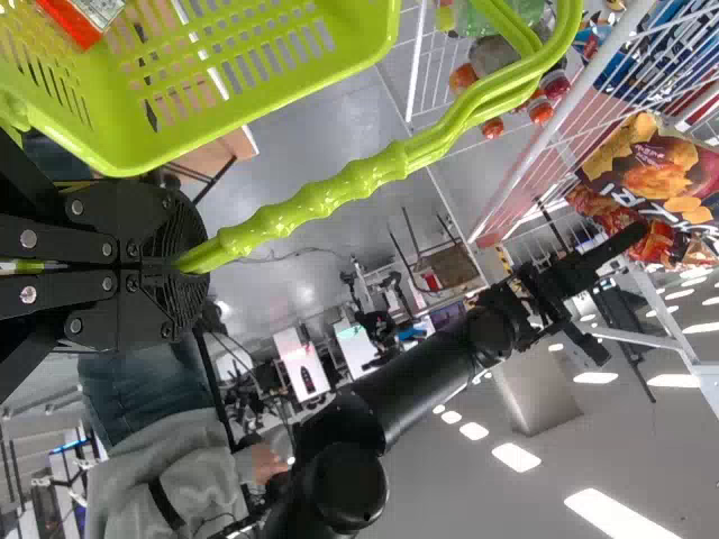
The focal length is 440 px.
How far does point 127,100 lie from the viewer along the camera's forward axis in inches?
13.94

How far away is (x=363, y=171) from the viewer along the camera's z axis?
0.671 feet

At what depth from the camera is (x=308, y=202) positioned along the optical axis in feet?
0.67

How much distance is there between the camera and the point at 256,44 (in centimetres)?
36.1

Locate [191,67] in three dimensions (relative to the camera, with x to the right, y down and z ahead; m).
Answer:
(-0.139, -0.164, 0.364)

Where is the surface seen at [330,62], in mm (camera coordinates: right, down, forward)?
(-22, -163, 352)

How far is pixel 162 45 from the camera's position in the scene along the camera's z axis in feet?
1.17

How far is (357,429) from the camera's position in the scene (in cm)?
44.0

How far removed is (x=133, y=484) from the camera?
1.01m

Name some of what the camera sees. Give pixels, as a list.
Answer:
- small orange-edged packet (84, 17)

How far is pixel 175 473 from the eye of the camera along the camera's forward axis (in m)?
1.04
